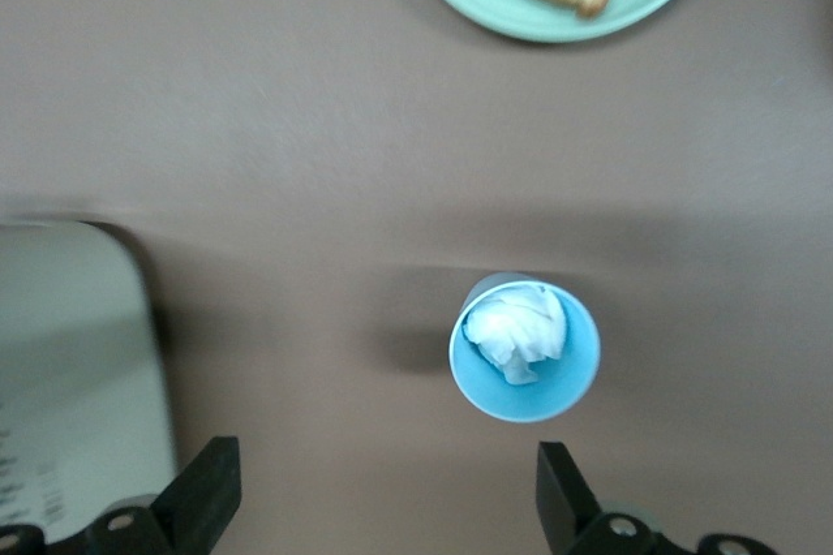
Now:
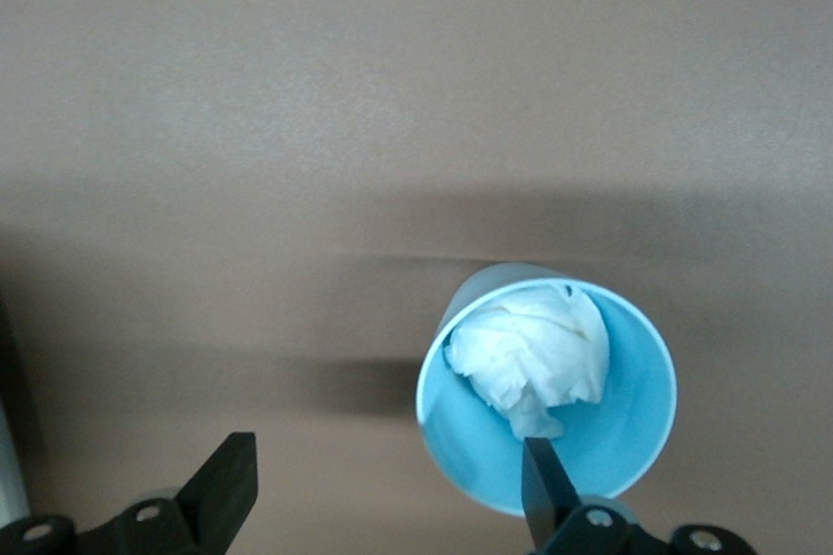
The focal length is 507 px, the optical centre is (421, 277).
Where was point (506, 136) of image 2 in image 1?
[504, 187]
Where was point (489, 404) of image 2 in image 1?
[491, 362]
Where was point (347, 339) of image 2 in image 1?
[395, 320]
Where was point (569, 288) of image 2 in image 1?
[542, 288]
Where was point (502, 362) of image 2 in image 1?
[500, 334]
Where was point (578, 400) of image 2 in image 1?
[546, 357]
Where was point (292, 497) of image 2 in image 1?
[352, 431]
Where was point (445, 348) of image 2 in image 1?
[463, 325]
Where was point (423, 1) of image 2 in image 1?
[452, 101]
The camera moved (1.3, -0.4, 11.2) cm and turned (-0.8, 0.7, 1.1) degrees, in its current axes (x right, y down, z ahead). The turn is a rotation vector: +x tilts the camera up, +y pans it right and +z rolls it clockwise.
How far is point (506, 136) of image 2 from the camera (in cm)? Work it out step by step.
Match in image 1: (504, 187)
Lens distortion: small
With the camera's turn undone = (504, 187) rotated by (0.8, -0.7, -1.1) degrees = (496, 178)
Parallax in y = 178 - 136 = 42 px
Pixels from centre = 178 - 277 = -99 px
Depth = (focal length × move down - pixels from centre × move ahead) / parallax = (507 × (-0.4) - (-99) × 11.2) / 42 = (-202.8 - (-1108.8)) / 42 = 906 / 42 = 21.6 cm
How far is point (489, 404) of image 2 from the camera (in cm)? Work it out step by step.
Match in image 1: (491, 362)
Lens distortion: small
With the camera's turn undone = (491, 362) rotated by (0.8, -0.7, -1.1) degrees = (486, 353)
Parallax in y = 353 - 404 = -51 px
Pixels from centre = 353 - 277 = 76 px
Depth = (focal length × move down - pixels from centre × move ahead) / parallax = (507 × (-0.4) - 76 × 11.2) / (-51) = (-202.8 - 851.2) / (-51) = -1054 / (-51) = 20.7 cm
